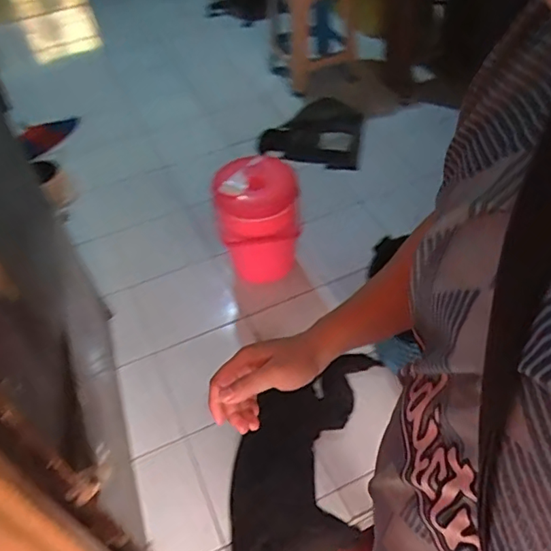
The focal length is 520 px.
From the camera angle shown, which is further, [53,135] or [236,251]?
[53,135]

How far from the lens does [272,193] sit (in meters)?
1.514

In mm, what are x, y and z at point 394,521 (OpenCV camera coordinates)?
(80, 165, 349)

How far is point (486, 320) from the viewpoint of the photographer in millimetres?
240

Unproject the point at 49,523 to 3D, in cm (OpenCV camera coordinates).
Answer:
(-30.7, 33.7, 70.6)

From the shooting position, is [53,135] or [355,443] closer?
[355,443]

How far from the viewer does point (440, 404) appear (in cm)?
29.8

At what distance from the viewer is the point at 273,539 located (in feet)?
4.071

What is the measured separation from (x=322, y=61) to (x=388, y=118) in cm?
44.4

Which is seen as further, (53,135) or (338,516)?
(53,135)

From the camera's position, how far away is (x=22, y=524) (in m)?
0.667

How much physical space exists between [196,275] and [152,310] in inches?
7.52

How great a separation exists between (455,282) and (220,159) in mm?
2686

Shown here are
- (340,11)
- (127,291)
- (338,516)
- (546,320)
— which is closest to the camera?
(546,320)

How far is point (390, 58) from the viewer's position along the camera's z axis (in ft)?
7.758

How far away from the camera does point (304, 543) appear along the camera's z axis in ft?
4.082

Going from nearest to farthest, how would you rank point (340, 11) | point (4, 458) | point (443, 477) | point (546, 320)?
point (546, 320) < point (443, 477) < point (4, 458) < point (340, 11)

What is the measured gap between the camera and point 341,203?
2103 millimetres

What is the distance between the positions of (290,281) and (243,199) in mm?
369

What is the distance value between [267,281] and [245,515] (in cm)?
70.4

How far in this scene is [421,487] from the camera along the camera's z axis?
30.9 cm

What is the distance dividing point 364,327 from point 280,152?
169.9 centimetres

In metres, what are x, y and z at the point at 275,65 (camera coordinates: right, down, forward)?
(-0.002, -1.052, 2.602)
